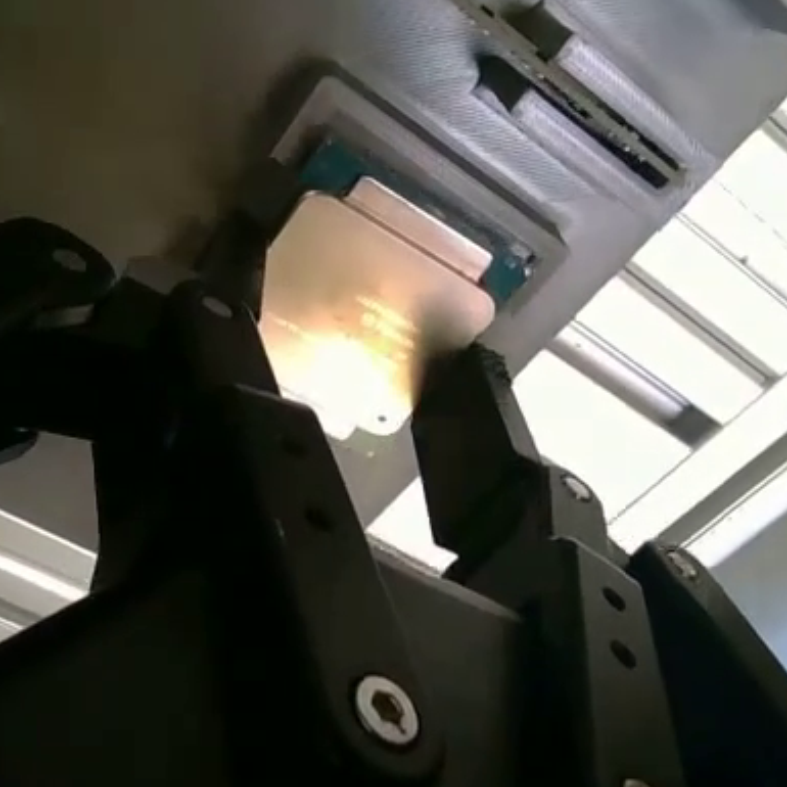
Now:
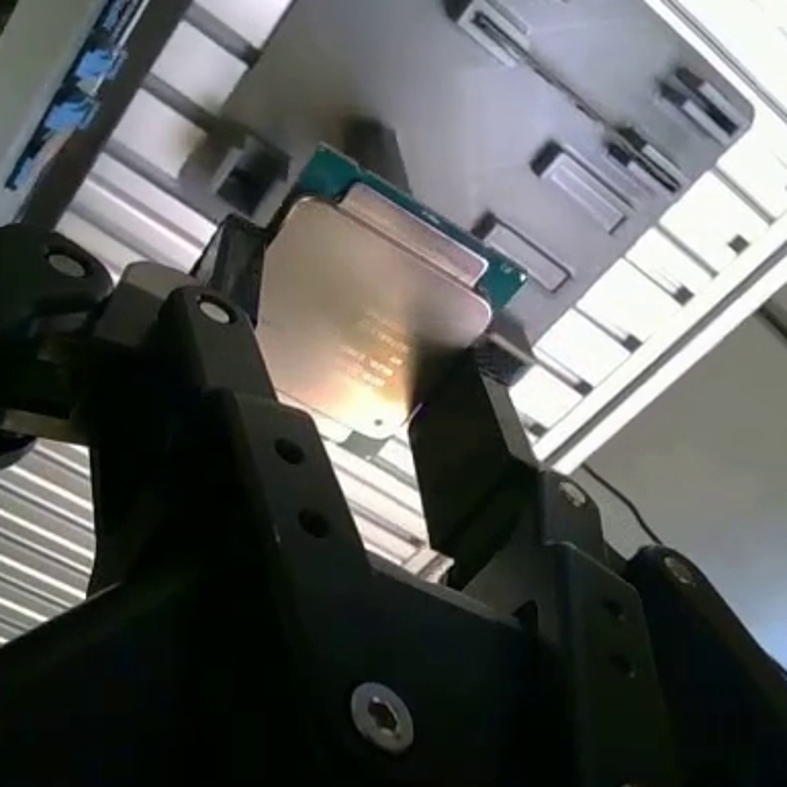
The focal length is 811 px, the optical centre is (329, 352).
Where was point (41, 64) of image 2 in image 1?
out of view
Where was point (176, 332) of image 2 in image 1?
on the gripper
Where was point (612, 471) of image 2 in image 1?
hidden
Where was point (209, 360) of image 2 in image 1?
on the gripper
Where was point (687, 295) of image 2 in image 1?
[705, 427]
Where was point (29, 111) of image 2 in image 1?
out of view
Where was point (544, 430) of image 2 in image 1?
hidden
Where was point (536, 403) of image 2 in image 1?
hidden
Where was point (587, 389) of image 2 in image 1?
hidden
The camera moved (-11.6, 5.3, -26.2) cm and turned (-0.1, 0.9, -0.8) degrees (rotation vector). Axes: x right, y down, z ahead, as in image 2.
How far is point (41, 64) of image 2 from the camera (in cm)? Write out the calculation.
Same point in image 1: out of view, so can't triangulate
Estimated depth: about 22.4 cm
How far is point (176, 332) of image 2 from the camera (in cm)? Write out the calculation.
Same point in image 1: it moves with the camera, so can't triangulate
Estimated depth: about 10.3 cm
